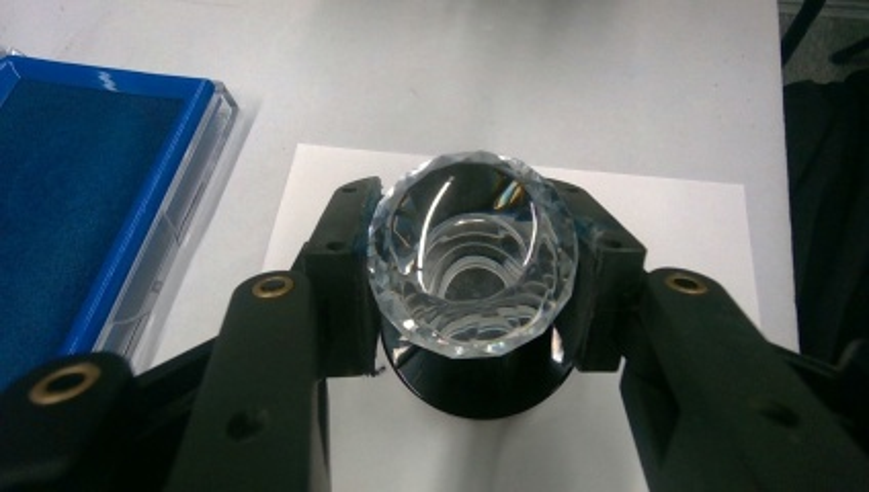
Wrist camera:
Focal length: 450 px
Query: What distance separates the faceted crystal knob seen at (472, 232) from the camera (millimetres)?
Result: roughly 100mm
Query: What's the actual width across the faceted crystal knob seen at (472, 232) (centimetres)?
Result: roughly 4.1cm
